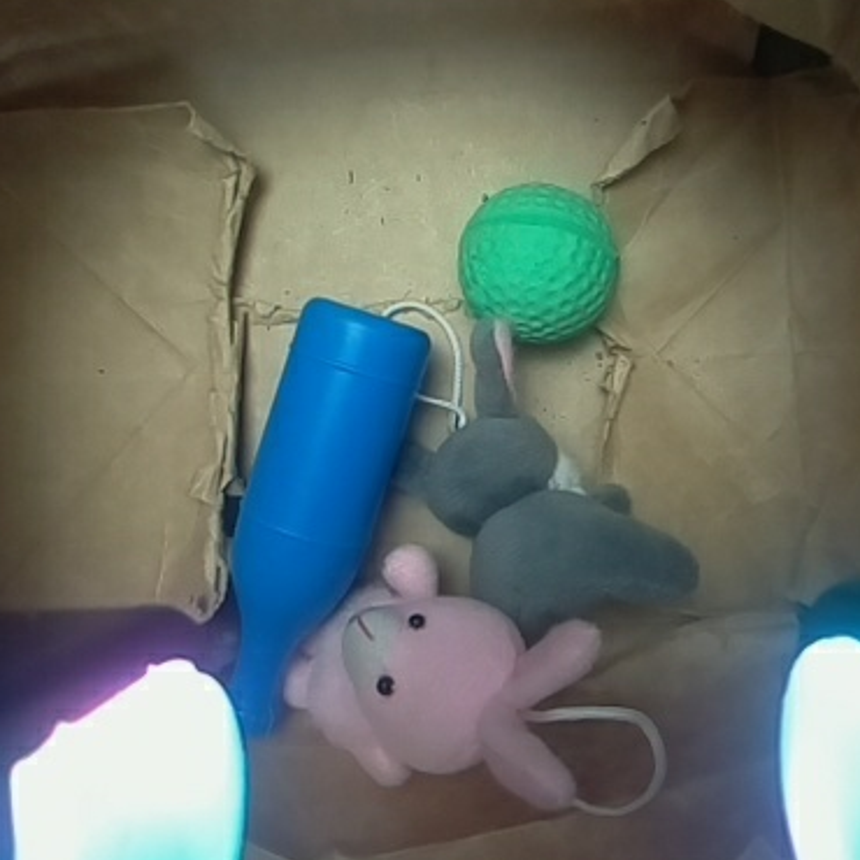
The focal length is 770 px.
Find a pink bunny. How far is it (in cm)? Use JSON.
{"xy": [431, 686], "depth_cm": 16.6}
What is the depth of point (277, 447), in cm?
18.6
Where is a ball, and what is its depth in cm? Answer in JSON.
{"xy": [538, 266], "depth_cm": 19.0}
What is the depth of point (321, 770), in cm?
20.0
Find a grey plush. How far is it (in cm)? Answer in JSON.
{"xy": [533, 526], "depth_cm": 18.0}
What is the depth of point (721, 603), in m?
0.218
